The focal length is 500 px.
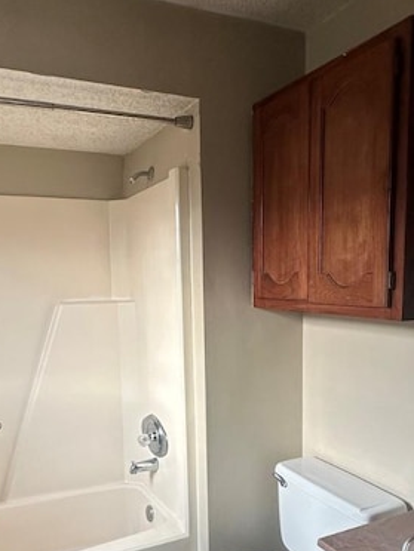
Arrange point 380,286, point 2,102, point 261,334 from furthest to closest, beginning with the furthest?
point 261,334, point 2,102, point 380,286

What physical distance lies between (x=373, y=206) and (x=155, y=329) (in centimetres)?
125

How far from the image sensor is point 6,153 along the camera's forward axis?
2633mm

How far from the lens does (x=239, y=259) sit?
6.78 ft

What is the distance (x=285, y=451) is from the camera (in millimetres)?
2134

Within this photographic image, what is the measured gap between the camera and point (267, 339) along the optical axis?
83.1 inches

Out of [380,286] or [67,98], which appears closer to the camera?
[380,286]

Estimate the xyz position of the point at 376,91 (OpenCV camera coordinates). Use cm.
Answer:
(48, -50, 151)

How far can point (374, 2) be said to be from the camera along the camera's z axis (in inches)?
74.5

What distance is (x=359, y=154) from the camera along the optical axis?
5.12ft

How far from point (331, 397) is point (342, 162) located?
3.14 ft

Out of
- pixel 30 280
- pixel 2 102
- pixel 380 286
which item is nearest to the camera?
pixel 380 286

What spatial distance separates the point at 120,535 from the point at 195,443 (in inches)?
41.2

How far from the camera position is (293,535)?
1887 millimetres

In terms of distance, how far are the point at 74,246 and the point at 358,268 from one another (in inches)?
67.2

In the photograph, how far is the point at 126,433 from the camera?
2.80 metres

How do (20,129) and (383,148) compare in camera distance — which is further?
(20,129)

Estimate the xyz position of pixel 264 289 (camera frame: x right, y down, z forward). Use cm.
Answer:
(23, 8, 198)

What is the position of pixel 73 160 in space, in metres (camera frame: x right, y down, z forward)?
(-0.73, -0.59, 2.78)

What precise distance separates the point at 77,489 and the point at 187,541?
94 cm

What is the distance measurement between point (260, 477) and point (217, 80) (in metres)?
1.64

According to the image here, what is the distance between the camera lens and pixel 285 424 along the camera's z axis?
2.14m

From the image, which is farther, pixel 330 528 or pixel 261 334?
pixel 261 334
